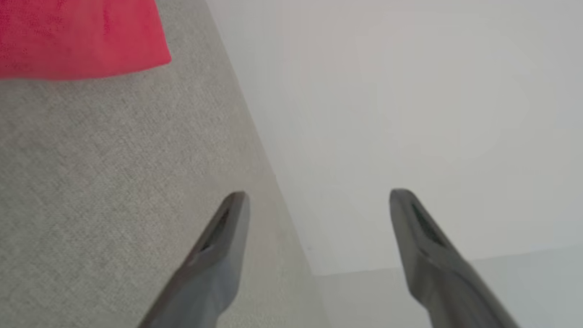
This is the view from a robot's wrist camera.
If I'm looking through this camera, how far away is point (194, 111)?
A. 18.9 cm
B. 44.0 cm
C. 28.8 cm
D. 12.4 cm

C. 28.8 cm

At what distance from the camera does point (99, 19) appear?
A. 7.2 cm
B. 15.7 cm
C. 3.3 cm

B. 15.7 cm

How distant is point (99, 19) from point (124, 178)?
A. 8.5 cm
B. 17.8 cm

A. 8.5 cm

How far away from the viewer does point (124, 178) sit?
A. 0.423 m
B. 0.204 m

B. 0.204 m

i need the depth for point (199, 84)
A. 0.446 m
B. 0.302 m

B. 0.302 m

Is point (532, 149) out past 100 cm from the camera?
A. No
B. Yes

A. No

